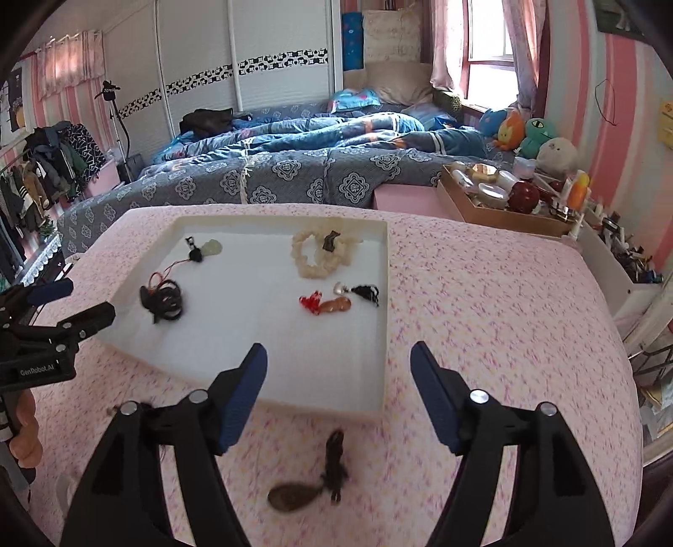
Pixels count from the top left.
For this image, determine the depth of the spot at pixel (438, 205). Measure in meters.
About 0.597 meters.

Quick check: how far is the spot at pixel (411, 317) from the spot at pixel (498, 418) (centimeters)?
Estimated: 20.0 centimeters.

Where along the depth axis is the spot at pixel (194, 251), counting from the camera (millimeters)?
Roughly 319 millimeters from the viewpoint.

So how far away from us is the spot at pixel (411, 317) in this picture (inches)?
Roughly 10.1 inches from the viewpoint.

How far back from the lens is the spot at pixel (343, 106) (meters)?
Close to 1.830 meters.

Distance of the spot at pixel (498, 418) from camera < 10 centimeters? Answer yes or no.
Yes

